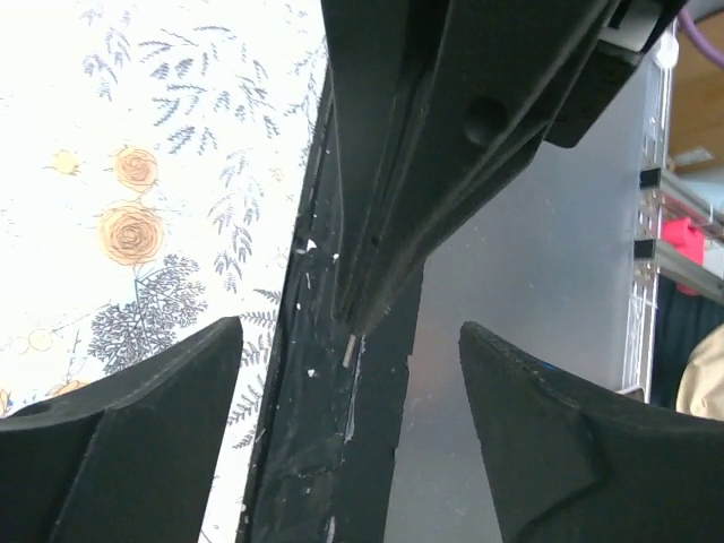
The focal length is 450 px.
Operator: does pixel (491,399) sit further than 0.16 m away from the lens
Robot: no
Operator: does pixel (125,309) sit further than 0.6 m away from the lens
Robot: no
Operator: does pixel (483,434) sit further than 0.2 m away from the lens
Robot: no
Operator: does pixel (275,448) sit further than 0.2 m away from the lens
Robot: yes
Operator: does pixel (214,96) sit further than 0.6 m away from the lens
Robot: no
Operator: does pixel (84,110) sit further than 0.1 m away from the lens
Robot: yes
